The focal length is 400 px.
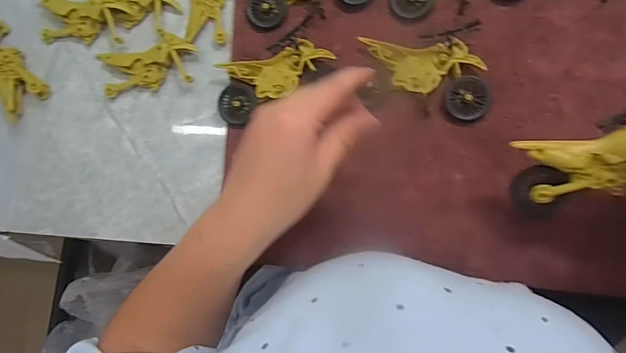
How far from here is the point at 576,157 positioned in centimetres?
28.5

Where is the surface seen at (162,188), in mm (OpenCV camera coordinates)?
(-146, 12, 388)

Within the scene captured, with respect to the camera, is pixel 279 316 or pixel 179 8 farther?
pixel 179 8

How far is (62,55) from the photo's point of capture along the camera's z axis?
409mm

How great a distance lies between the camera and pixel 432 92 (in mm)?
355

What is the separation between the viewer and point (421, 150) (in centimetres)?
35.6

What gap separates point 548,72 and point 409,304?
9.34 inches

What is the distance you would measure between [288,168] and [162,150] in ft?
0.641

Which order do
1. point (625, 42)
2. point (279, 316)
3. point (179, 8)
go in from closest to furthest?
point (279, 316), point (625, 42), point (179, 8)

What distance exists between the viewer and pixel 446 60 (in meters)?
0.353

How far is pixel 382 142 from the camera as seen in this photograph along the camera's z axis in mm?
358

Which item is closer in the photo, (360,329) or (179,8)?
(360,329)

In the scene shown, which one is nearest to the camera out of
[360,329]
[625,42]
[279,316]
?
[360,329]

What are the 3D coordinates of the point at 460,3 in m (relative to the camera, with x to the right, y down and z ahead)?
(0.129, -0.152, 0.359)

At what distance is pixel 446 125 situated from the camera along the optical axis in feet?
1.163

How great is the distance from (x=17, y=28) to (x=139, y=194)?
0.227 meters

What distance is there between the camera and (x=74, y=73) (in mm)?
407

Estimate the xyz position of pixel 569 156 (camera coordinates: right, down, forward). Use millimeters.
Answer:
(178, -14, 286)

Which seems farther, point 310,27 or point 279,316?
point 310,27

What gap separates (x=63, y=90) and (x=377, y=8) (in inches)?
12.71

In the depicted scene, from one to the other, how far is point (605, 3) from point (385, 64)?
19.1 centimetres

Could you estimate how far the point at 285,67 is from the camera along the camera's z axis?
36.9cm

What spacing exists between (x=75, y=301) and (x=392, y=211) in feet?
2.385
